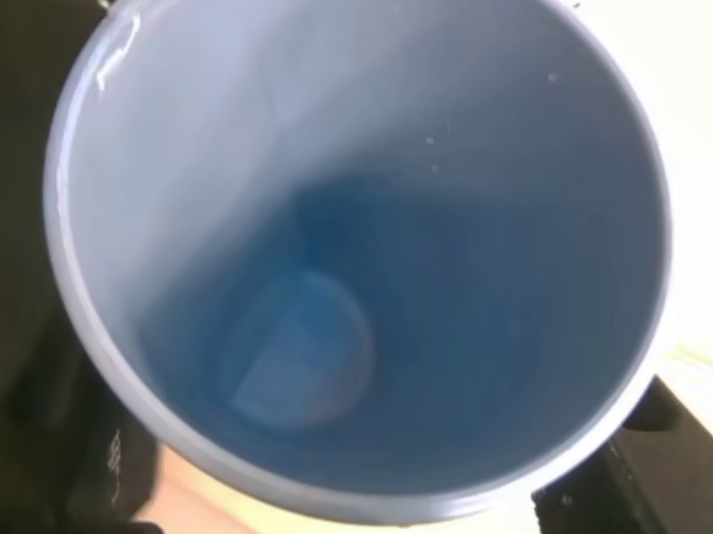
How much extra distance from the camera does point <455, 144> have compared with point <4, 488>? Tell me briefly. -> My estimate is 5.1 centimetres.
How much extra distance from the camera does point <23, 25> have compared with point <558, 121>? Tell me briefly. -> My estimate is 13.7 centimetres.
How much extra distance from the camera does point <36, 91> have compared with point <478, 230>? Tell me briefly. -> My estimate is 13.6 centimetres.
Straight-line distance, point <36, 91> to point <478, 230>? Tell me briefly. -> About 23.5 centimetres.
Point <588, 257> is how far from the camera? Tell me briefly. -> That's 9.4 centimetres.
Estimate, in the real 3D scene, the distance from point <558, 121> to point <23, 25>. Tell me briefly. -> Around 23.9 centimetres, point to point.
